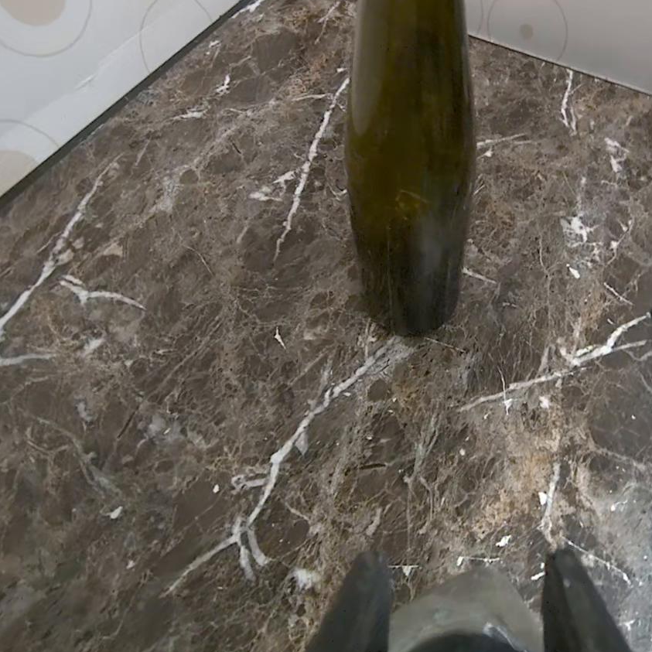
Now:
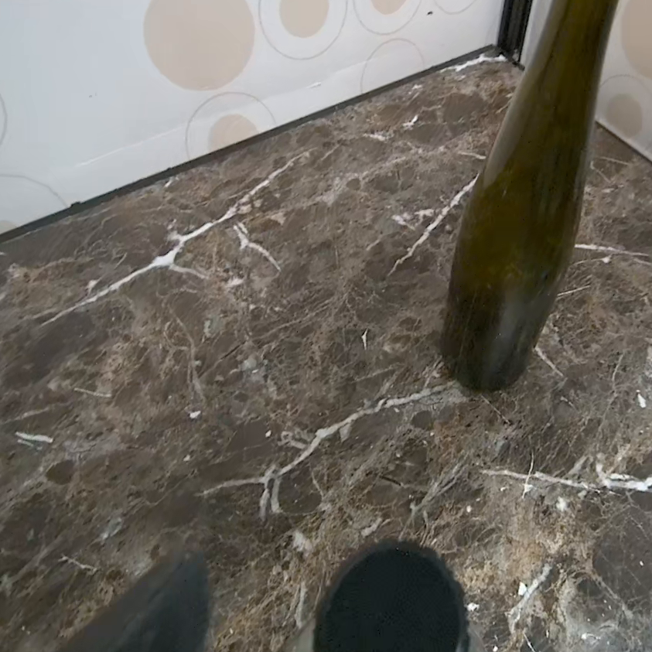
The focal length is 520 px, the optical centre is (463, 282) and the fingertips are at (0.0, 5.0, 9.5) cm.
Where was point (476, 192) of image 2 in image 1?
[347, 134]
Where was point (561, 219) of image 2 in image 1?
[459, 127]
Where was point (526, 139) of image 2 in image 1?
[393, 59]
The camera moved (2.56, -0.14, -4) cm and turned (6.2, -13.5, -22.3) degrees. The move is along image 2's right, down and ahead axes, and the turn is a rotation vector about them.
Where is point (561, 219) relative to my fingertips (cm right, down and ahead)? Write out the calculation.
In image 1: (459, 127)
Lens distortion: small
With the camera's turn undone = (459, 127) rotated by (-6.2, 13.5, 22.3) degrees = (629, 215)
Parallax in x = 629 - 561 = 68 px
Pixels from centre = 629 - 463 = 166 px
Depth = (focal length · move right - pixels from centre · move ahead) / parallax = (520 · 2.56 - 166 · (-4)) / 68 = (1331.2 - (-664)) / 68 = 1995.2 / 68 = 29.3 cm
Right of the camera ≈ 5.6 cm
Down from the camera ≈ -3.3 cm
Offset = (right, down, depth) - fingertips = (5.6, -3.3, 29.3) - (0.0, 5.0, 9.5) = (5.6, -8.3, 19.8) cm
Is that point where the fingertips would close? no
